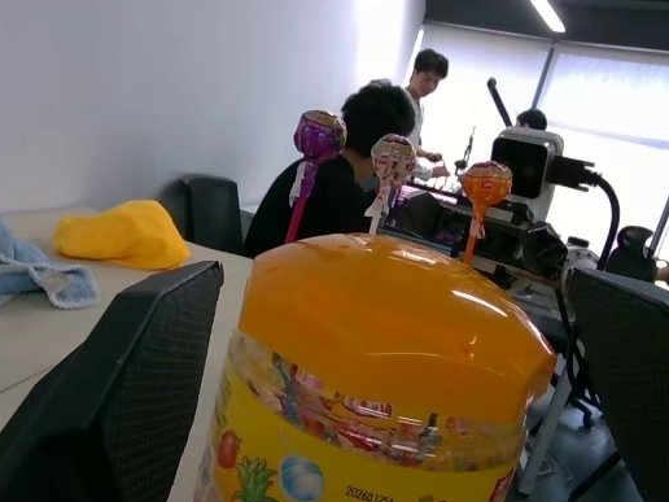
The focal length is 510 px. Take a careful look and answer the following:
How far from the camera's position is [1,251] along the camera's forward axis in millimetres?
622

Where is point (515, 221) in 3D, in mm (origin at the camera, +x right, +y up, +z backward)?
(127, 21, -355)

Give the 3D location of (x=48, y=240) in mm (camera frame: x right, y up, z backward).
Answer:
(-444, 16, -815)

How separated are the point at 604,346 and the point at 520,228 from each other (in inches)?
10.96

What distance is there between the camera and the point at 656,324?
7.1 cm

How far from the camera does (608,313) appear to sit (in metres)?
0.085

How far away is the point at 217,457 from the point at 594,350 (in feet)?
0.432

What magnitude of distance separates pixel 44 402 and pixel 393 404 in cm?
10.6

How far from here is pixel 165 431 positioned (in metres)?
0.075

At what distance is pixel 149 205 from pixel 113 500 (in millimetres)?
878

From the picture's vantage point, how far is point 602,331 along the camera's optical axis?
8.8cm

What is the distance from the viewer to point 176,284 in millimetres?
79

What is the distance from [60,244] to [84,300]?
19.2 centimetres

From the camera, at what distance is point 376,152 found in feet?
0.982

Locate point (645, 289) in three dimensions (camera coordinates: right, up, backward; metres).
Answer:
(0.049, -0.006, -0.078)

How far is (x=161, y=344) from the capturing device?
0.238 feet

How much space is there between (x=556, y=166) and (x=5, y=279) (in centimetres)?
56.1

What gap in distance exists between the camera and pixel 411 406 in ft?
0.490
